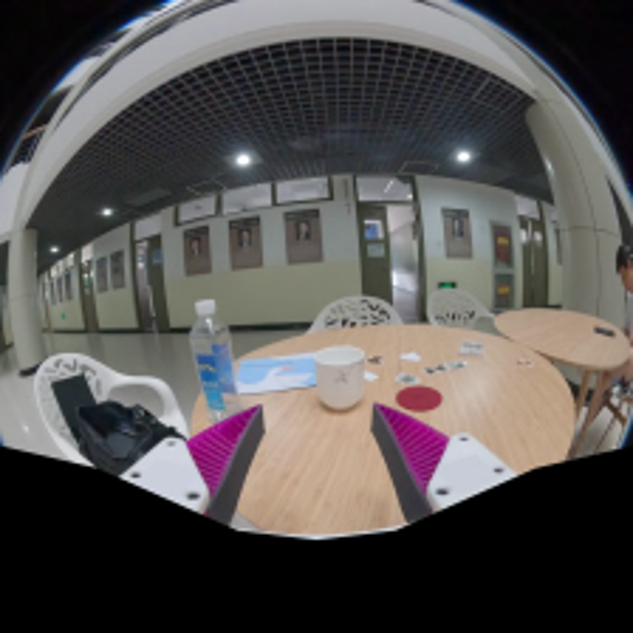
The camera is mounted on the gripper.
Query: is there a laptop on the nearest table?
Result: No, there is no laptop on that table.
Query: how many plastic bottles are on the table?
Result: There is one plastic bottle on the table.
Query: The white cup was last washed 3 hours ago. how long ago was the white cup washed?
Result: 3 hours ago
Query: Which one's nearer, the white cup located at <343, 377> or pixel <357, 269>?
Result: the white cup located at <343, 377>
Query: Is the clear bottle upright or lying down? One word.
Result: Upright
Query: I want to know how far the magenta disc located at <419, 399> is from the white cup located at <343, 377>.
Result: 0.5 feet
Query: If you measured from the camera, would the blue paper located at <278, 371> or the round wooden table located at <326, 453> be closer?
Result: the round wooden table
